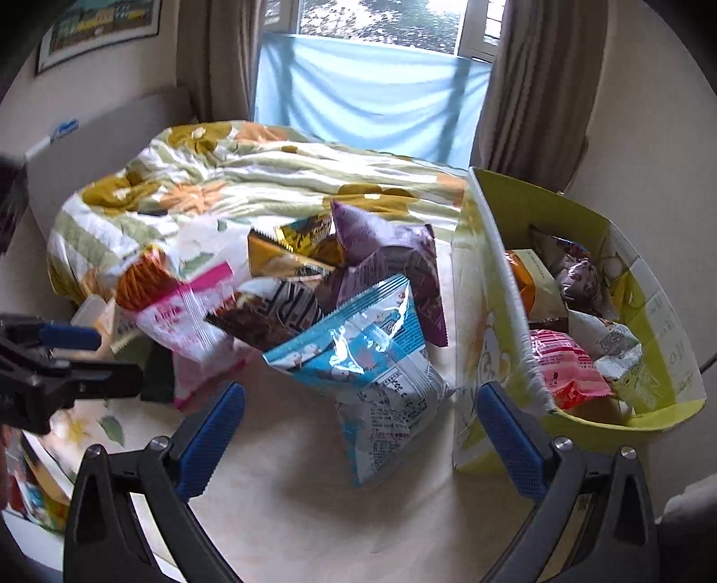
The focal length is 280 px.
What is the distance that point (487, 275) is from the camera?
17.5 cm

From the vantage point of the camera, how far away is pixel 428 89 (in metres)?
1.04

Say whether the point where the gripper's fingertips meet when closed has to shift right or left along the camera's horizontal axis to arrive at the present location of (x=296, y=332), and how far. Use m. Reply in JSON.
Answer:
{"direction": "left", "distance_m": 0.046}

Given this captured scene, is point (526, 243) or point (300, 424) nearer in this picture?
point (300, 424)

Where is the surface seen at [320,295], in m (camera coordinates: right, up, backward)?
(-0.029, 0.008, -0.200)

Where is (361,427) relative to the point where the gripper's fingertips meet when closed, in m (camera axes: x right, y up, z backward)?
(0.000, -0.039, -0.029)

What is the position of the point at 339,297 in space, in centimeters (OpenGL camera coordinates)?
(-1.7, 0.7, -21.6)

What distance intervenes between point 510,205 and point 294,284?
0.28 m

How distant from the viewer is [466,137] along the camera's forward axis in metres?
1.19

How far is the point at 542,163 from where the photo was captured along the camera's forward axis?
1033mm

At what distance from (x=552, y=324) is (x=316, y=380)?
248 mm

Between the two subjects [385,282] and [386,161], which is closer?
[385,282]

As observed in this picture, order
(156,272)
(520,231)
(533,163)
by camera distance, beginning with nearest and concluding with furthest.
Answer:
(156,272), (520,231), (533,163)

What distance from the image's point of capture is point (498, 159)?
1.09 m

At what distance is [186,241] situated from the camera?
0.33m

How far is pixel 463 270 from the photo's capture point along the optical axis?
0.26m

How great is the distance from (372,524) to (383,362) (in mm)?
119

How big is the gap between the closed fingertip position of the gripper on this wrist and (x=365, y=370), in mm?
20

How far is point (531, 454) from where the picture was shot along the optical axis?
61 mm

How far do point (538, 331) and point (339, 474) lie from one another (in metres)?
0.20

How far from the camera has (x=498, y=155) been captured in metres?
1.07

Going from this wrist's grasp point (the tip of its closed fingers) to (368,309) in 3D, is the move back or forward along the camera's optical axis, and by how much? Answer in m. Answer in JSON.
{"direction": "forward", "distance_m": 0.057}

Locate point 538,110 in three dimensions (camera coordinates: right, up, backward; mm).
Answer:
(853, 932, -843)

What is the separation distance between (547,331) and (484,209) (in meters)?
0.11

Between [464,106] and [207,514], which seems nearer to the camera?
[207,514]

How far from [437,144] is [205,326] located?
150.0 centimetres

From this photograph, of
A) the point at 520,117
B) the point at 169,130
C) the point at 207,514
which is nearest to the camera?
the point at 207,514
